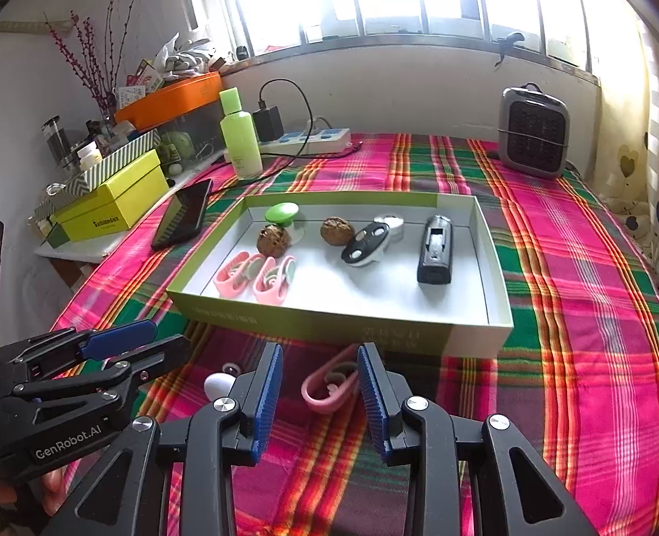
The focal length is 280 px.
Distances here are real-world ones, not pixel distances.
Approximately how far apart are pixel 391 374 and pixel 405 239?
172mm

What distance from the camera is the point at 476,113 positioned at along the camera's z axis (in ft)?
1.572

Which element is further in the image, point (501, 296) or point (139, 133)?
point (139, 133)

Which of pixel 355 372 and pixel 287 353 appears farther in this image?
pixel 287 353

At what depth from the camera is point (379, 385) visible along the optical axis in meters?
0.086

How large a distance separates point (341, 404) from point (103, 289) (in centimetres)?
33.3

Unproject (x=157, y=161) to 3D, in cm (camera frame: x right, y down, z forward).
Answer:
(-33.3, -21.4, 44.2)

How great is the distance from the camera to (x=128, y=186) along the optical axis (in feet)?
1.238

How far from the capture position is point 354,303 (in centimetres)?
20.1

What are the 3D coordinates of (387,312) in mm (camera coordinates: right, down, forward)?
(41, 31, 191)

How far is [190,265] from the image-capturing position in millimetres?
215

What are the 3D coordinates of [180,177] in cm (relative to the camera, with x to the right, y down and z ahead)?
(-32.9, -20.6, 53.6)

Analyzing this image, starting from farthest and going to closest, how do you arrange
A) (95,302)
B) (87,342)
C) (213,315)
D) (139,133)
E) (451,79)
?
(139,133) > (451,79) > (95,302) > (213,315) > (87,342)

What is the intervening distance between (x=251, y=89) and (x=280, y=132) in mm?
225

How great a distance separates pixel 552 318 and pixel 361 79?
0.584 meters

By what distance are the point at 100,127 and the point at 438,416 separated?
101.3cm

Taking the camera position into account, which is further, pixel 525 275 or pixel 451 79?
pixel 451 79

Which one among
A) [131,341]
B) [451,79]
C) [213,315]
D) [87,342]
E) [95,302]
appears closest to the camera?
[87,342]

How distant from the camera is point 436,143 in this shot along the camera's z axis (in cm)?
44.6

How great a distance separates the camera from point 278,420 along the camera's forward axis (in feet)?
0.472

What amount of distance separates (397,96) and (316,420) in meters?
0.618

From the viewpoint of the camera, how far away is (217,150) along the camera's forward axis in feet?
2.071

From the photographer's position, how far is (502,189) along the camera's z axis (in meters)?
0.301
